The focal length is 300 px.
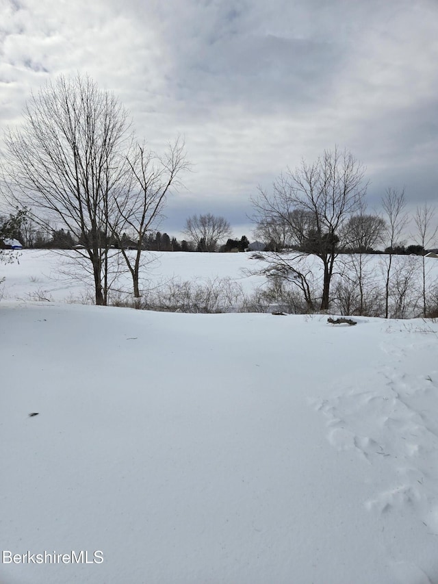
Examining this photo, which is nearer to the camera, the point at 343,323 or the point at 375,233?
the point at 343,323

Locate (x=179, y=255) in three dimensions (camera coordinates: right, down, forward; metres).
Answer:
(-4.62, -4.34, 34.97)

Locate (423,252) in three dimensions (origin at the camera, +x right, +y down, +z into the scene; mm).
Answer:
(9533, -1852, 13906)

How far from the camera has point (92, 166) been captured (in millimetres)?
10227

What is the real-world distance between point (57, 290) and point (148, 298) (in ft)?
21.5

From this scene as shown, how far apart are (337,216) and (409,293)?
203 inches

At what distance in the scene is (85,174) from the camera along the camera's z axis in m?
10.2

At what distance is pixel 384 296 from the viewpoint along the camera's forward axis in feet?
42.6

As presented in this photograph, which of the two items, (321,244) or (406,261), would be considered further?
(406,261)

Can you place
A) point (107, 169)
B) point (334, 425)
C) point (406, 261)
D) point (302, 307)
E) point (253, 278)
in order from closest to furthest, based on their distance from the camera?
point (334, 425) → point (107, 169) → point (302, 307) → point (406, 261) → point (253, 278)

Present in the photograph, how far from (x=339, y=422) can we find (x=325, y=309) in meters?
9.98

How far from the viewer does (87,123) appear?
9789mm

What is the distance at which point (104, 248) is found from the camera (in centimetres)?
1112

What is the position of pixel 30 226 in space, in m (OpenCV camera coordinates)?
(-6.22, -2.14, 9.83)

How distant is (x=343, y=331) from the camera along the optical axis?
5051 millimetres

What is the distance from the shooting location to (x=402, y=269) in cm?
1384

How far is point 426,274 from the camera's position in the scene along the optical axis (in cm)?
1869

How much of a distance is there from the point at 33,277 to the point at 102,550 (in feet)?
72.1

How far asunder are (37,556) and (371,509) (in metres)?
1.72

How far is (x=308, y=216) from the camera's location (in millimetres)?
12062

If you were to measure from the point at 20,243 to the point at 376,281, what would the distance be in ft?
46.5

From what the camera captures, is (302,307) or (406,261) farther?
(406,261)

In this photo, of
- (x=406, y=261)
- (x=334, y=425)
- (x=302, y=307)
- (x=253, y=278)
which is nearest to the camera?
(x=334, y=425)
